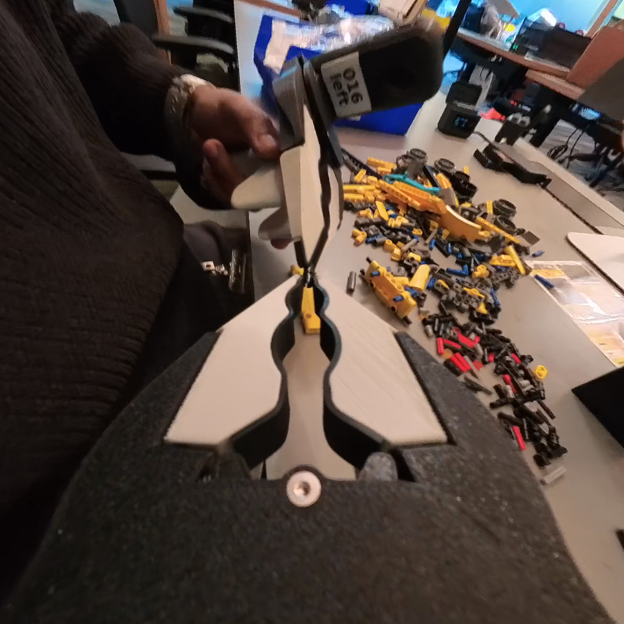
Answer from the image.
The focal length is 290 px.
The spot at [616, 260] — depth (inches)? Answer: 17.0 in, roughly.
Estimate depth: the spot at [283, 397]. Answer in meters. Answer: Its depth is about 0.075 m.
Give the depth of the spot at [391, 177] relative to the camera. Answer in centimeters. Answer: Approximately 40.7 cm.
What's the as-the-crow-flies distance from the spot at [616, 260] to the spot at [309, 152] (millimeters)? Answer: Straight line: 533 mm.
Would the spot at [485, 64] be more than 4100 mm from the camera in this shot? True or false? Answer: false
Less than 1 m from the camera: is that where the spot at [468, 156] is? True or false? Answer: true
